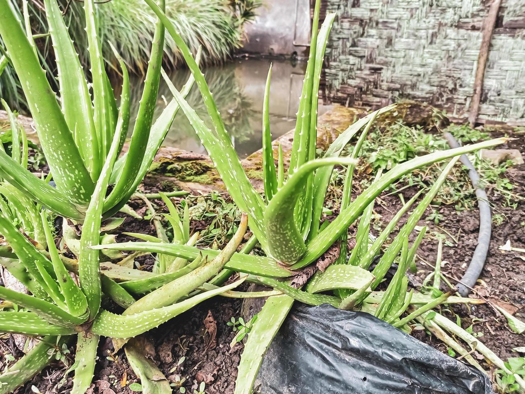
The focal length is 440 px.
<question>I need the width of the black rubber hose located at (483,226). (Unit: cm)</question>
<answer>3.0</answer>
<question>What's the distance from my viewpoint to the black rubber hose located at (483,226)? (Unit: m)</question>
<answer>1.204</answer>
